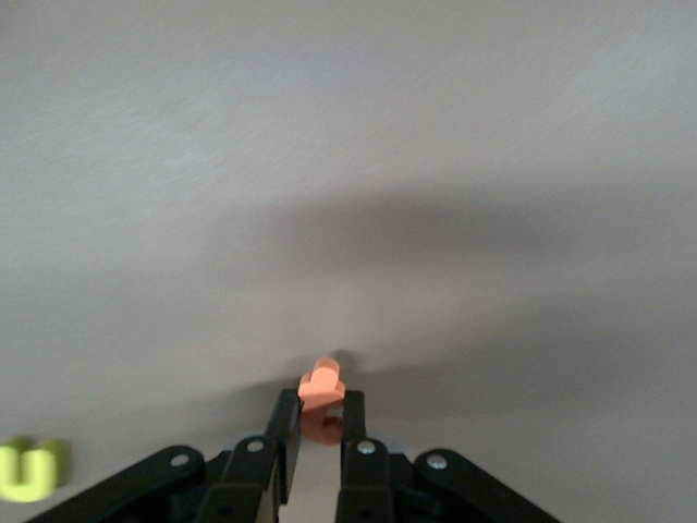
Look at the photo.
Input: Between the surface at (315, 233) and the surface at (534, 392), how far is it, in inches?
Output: 4.3
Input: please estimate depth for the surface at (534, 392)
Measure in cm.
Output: 17.2
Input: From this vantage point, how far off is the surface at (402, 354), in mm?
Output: 168
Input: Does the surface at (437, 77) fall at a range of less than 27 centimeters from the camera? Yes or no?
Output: yes
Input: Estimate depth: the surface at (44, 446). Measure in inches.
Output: 6.8
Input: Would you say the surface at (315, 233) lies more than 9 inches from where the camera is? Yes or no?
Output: no
